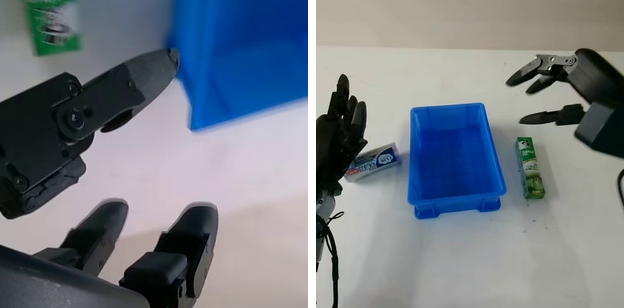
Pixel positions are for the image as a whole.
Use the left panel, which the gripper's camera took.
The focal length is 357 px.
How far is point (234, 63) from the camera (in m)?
0.317
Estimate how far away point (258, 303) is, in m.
0.932
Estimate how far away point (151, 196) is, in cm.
53.4
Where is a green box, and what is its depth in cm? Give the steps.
Pixel: (51, 15)
Edges: (29, 22), (78, 16)
Size in pixels = sqrt((78 - 29)**2 + (22 - 16)**2) = 49 px
Real size ~ 3.3 cm
Depth = focal length * real size / size in pixels = 357 * 3.3 / 49 = 24.0 cm
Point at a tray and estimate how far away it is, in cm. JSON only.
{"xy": [280, 51], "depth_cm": 32.4}
